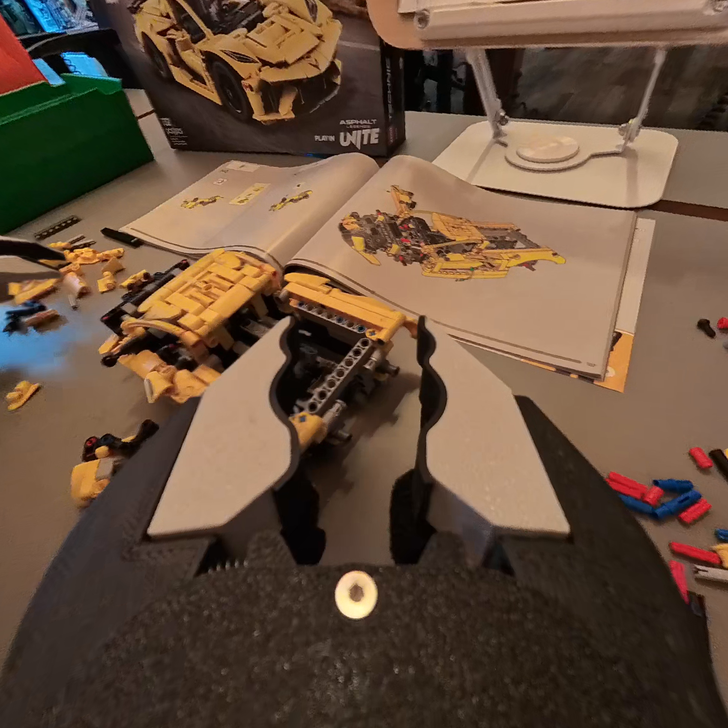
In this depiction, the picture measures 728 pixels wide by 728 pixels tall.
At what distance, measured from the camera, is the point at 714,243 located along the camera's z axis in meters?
0.266

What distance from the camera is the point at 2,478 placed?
22.7cm

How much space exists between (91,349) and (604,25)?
448 millimetres

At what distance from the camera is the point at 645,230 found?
286 mm

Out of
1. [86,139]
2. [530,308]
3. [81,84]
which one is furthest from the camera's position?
[81,84]

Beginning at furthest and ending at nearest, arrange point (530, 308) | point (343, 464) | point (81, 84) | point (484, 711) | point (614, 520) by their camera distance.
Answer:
point (81, 84), point (530, 308), point (343, 464), point (614, 520), point (484, 711)

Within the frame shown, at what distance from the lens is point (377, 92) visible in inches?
15.06

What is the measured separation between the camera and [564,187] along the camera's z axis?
335mm

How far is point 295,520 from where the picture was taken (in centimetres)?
18.5

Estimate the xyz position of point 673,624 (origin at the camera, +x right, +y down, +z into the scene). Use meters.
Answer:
(0.045, 0.037, 0.051)

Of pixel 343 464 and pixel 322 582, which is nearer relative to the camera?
pixel 322 582

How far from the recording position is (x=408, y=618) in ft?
0.158

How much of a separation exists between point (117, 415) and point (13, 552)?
0.088 metres

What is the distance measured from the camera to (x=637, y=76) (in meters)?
2.144

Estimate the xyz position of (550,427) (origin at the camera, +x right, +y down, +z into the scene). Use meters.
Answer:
(0.045, 0.015, 0.083)

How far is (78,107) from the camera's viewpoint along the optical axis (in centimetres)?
45.0

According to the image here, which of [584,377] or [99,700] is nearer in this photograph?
[99,700]

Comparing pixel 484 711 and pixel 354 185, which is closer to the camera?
pixel 484 711

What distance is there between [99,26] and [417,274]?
5.463 ft

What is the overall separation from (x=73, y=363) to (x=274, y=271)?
205 millimetres

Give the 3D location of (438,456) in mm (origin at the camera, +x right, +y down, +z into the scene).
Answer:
(16, 20, 76)

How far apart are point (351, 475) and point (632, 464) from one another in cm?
14.6

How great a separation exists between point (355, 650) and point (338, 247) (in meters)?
0.271
